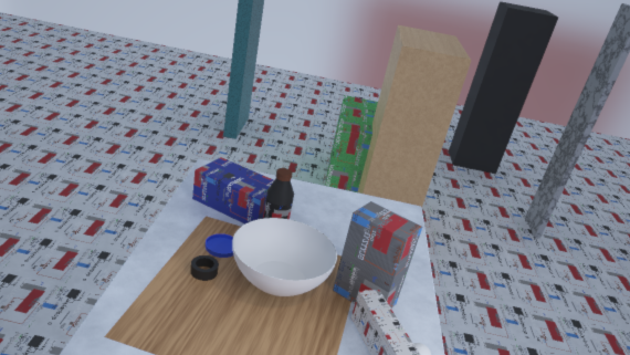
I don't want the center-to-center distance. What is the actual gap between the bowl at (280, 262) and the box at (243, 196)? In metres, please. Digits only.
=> 0.07
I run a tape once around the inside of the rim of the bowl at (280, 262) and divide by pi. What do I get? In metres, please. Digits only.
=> 0.18
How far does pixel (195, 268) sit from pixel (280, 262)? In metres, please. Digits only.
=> 0.16
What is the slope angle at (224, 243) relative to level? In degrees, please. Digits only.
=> 2
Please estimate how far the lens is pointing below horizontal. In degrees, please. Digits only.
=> 26
